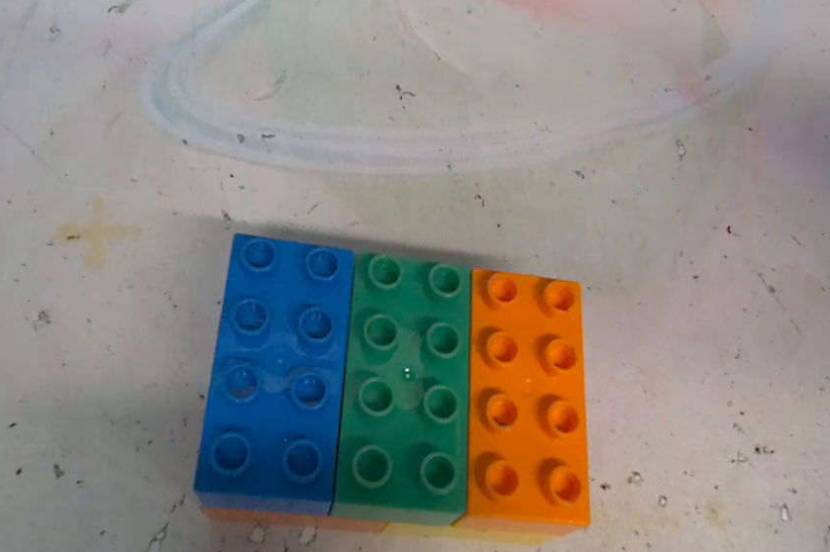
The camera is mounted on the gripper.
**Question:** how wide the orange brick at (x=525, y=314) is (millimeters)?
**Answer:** 29 millimeters

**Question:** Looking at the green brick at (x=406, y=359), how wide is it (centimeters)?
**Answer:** 3.1 centimeters

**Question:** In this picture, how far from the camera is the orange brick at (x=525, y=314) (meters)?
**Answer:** 0.182 meters

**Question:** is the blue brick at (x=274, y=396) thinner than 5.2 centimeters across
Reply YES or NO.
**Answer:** YES

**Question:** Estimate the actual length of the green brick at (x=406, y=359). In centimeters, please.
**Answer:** 6.5 centimeters

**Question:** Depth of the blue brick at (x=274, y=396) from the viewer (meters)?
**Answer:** 0.163 meters

